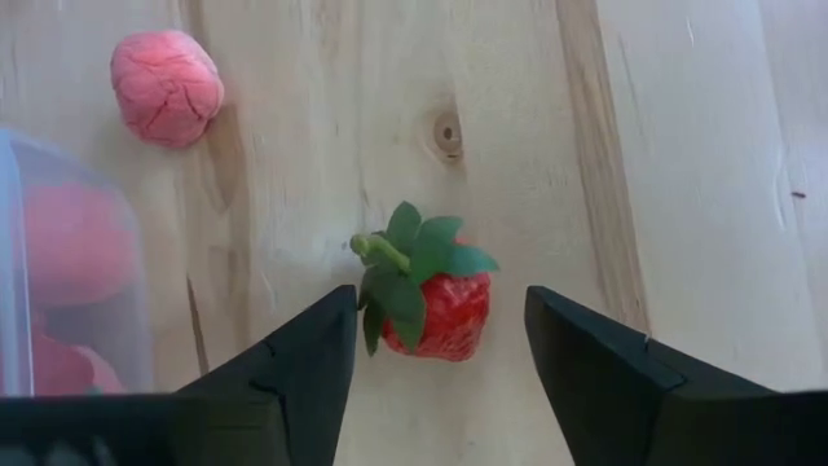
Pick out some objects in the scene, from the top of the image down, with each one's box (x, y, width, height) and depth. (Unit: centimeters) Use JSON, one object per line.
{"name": "pink clay ball", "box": [110, 30, 114, 119], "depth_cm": 10.6}
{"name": "red strawberry", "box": [351, 202, 146, 159], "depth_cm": 9.3}
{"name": "pink clay ball", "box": [74, 346, 53, 48], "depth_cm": 12.0}

